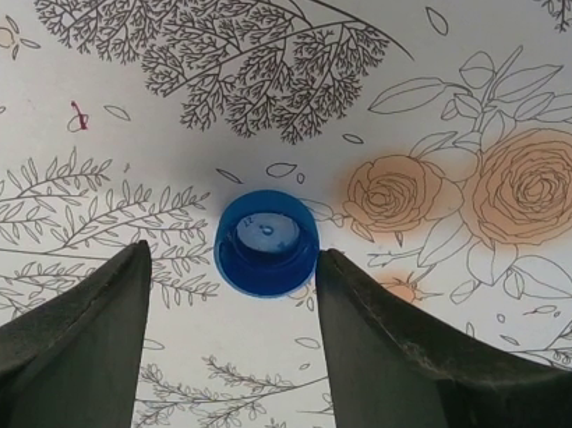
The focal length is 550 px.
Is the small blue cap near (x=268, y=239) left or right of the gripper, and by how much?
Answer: Estimate: 1.1 centimetres to the right.
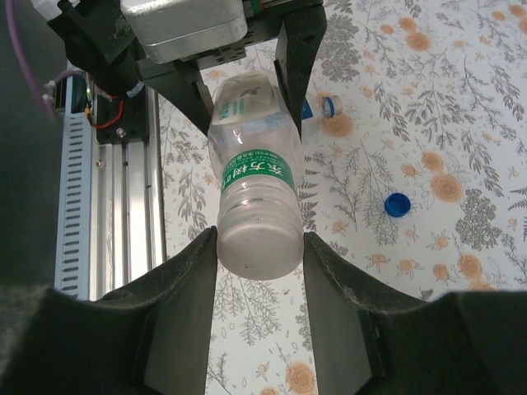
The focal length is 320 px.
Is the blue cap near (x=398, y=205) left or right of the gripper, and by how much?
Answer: Estimate: 17.5 centimetres to the right.
